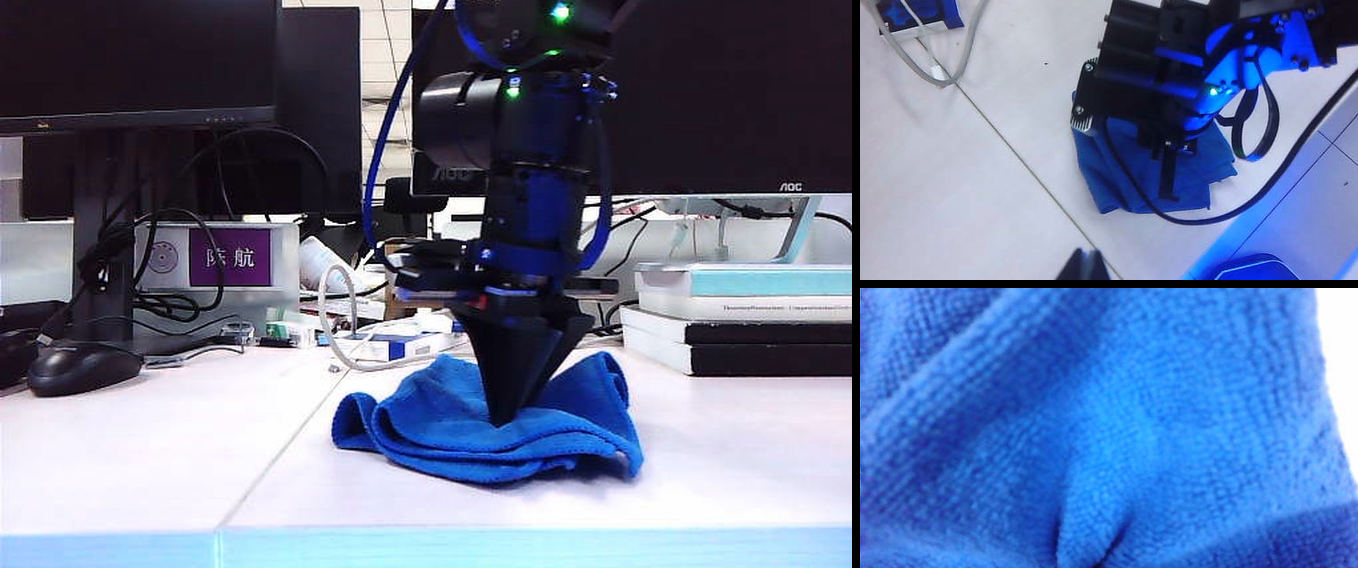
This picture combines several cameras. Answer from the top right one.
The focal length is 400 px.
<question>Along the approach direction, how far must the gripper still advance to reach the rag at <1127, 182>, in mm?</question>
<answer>about 268mm</answer>
